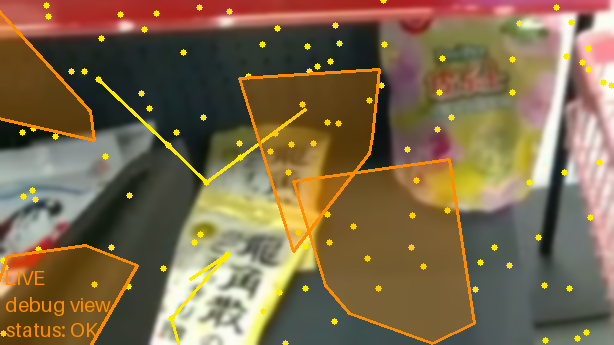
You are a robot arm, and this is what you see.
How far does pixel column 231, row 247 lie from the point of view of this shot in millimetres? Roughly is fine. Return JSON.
{"estimate_mm": 709}
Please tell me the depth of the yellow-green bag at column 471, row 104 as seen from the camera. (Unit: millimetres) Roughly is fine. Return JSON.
{"estimate_mm": 650}
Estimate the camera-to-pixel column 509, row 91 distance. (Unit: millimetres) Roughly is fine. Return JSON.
{"estimate_mm": 650}
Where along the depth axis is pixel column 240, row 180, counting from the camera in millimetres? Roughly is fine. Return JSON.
{"estimate_mm": 743}
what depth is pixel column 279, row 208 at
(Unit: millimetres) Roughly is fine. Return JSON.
{"estimate_mm": 713}
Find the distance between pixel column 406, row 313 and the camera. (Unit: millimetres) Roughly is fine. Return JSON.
{"estimate_mm": 657}
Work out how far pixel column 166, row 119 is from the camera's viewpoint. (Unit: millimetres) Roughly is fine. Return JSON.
{"estimate_mm": 814}
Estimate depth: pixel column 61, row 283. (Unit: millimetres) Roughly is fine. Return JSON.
{"estimate_mm": 91}
